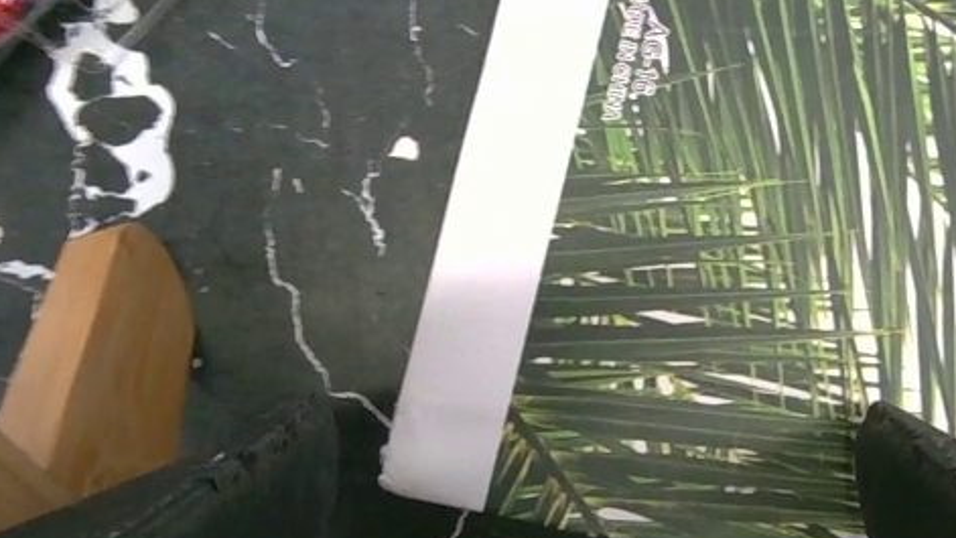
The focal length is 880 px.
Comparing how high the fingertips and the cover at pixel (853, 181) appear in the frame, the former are lower.
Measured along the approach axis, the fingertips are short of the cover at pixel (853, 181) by 3.5 cm.
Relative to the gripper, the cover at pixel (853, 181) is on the right.
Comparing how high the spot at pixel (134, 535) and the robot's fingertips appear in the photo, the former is lower.
